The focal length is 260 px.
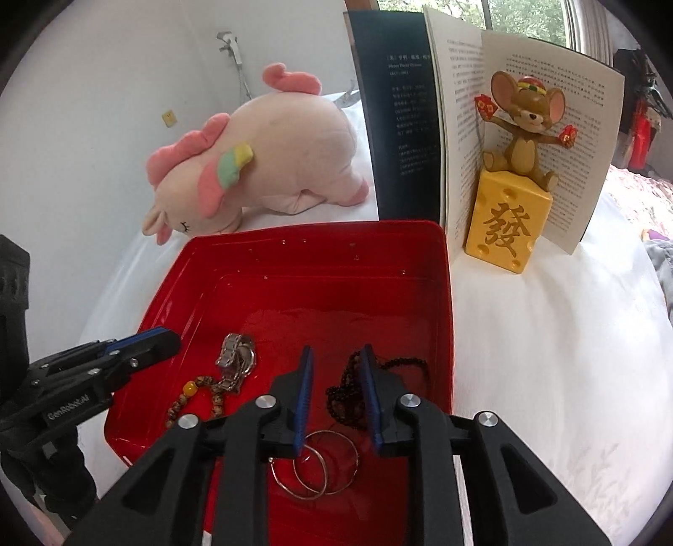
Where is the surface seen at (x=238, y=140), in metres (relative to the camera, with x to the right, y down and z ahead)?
(-0.105, -0.157, 0.233)

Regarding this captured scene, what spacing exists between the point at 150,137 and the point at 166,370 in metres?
1.32

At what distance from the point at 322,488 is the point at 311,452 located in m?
0.03

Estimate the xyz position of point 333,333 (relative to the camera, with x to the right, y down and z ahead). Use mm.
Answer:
(-2, 39, 215)

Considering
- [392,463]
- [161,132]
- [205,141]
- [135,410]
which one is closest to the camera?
[392,463]

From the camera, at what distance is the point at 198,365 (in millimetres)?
228

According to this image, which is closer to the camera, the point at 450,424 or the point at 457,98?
the point at 450,424

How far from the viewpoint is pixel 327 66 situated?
1.11 meters

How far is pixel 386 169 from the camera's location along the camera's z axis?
182 mm

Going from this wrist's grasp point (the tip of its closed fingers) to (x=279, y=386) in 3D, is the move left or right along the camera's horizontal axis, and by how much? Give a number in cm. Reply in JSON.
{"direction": "left", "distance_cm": 2.2}

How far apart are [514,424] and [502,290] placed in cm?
11.7

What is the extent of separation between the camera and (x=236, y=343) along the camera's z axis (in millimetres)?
202

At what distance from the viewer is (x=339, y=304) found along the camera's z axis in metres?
0.23

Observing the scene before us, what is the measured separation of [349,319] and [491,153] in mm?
185

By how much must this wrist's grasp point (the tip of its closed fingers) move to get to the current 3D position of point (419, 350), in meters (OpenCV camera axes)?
(0.063, 0.013, 0.057)

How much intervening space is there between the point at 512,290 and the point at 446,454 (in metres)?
0.20

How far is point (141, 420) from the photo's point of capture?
0.17 meters

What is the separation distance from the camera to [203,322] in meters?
0.26

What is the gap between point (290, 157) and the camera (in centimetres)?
24.6

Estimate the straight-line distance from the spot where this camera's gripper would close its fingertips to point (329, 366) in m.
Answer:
0.07

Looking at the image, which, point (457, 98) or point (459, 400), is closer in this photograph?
point (457, 98)

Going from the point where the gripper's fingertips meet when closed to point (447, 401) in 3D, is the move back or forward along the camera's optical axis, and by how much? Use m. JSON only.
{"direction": "back", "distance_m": 0.025}

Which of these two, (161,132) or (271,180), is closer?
(271,180)

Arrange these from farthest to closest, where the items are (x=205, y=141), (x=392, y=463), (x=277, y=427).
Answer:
(x=205, y=141)
(x=392, y=463)
(x=277, y=427)

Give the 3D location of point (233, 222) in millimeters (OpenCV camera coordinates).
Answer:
(-141, -88, 329)

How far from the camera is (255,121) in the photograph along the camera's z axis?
228 mm

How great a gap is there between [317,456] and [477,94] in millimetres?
291
